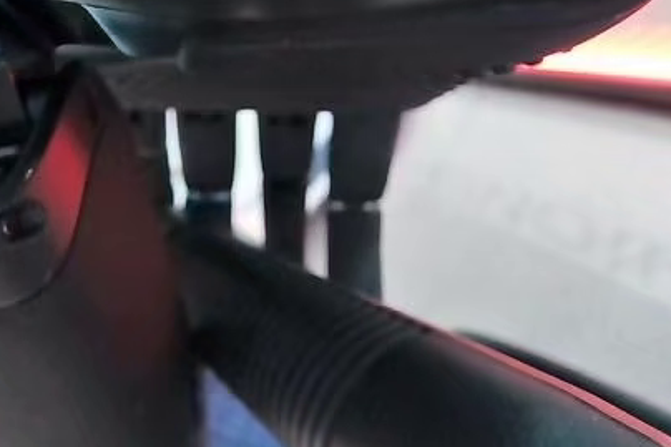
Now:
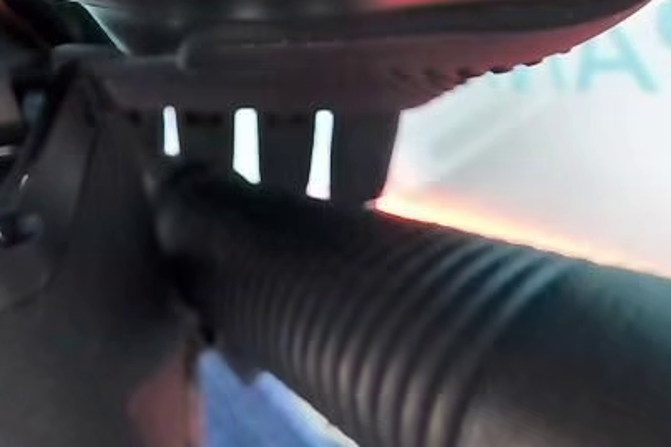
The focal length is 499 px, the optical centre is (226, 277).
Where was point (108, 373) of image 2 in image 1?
on the gripper
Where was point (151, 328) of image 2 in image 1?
on the gripper
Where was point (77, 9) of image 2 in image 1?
on the gripper
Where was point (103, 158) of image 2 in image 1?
on the gripper
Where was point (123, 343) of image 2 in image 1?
on the gripper
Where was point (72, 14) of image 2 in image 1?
on the gripper
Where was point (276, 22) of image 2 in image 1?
on the gripper
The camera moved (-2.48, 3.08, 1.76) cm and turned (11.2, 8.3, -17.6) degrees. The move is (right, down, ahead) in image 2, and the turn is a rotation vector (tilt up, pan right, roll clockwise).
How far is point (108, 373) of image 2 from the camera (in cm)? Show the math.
Same point in image 1: it moves with the camera, so can't triangulate
Estimated depth ~ 7.0 cm
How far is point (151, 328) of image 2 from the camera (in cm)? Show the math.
Same point in image 1: it moves with the camera, so can't triangulate
Estimated depth ~ 7.4 cm
